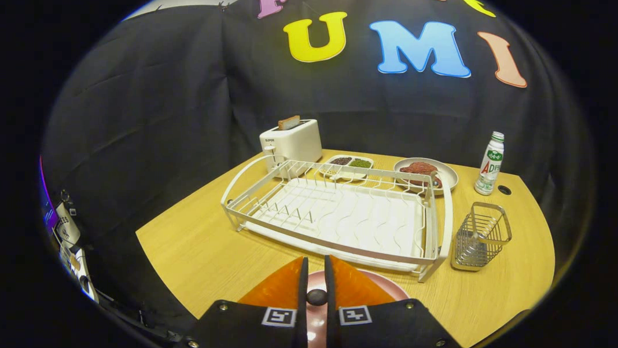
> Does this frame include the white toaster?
Yes.
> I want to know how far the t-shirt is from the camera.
I'd need a view that shows the t-shirt, and this one doesn't.
